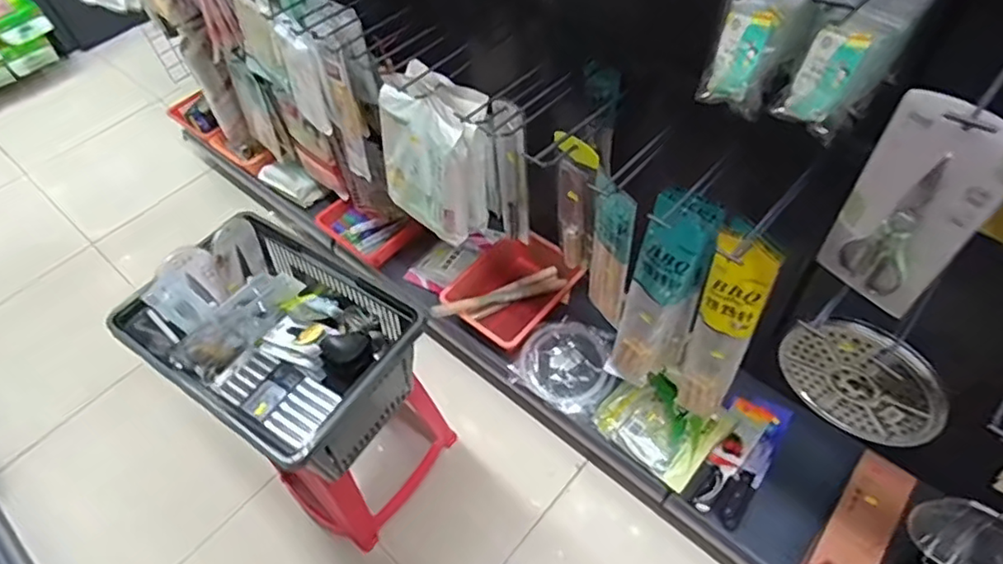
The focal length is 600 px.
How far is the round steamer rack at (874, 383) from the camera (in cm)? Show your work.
Edges: (781, 340), (946, 423)
Real span ≈ 26.8 cm
Span in the image = √((946 − 781)² + (423 − 340)²) = 185 px
Depth = focal length × real span / span in the image = 600 × 26.8 / 185 = 86.9 cm
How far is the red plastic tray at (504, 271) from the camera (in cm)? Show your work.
Edges: (553, 243), (471, 327)
Real span ≈ 33.0 cm
Span in the image = √((553 − 471)² + (327 − 243)²) = 117 px
Depth = focal length × real span / span in the image = 600 × 33.0 / 117 = 169.2 cm
